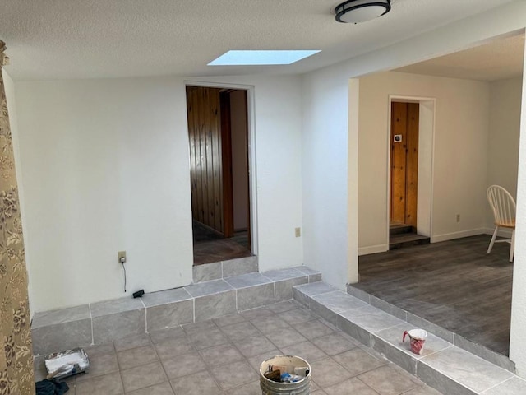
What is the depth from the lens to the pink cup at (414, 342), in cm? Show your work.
Edges: (417, 328), (417, 354)
Real size across the line of sight ≈ 17.5 cm
Size in pixels = 354 − 328 = 26 px
Focal length ≈ 390 px
Depth = focal length × real size ÷ size in pixels = 390 × 17.5 ÷ 26 = 262.5 cm
